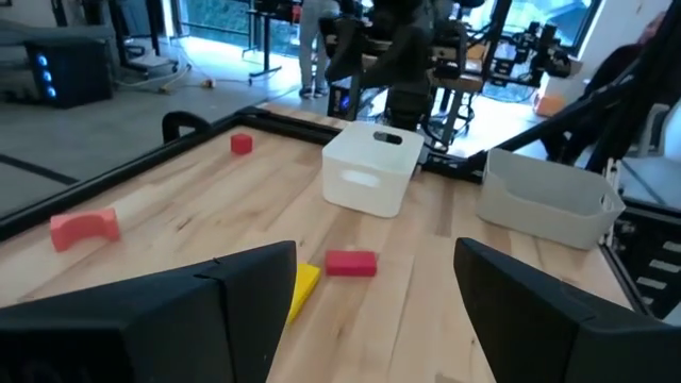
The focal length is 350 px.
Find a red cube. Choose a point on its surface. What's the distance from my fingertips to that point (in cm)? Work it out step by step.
Where the fingertips would meet: pixel (376, 255), depth ~ 11.0 cm
Red cube: pixel (351, 264), depth ~ 41.9 cm
Forward = object depth - fingertip depth = 41.9 - 11.0 = 30.9 cm
Right of the fingertips ~ -0.1 cm
Down from the fingertips ~ 6.5 cm
Total distance = sqrt(forward**2 + right**2 + down**2) = sqrt(30.9**2 + (-0.1)**2 + 6.5**2) = 31.6 cm
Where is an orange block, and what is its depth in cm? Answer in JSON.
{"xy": [75, 227], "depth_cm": 39.9}
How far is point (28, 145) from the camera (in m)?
2.237
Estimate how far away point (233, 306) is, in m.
0.065
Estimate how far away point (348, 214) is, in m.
0.537
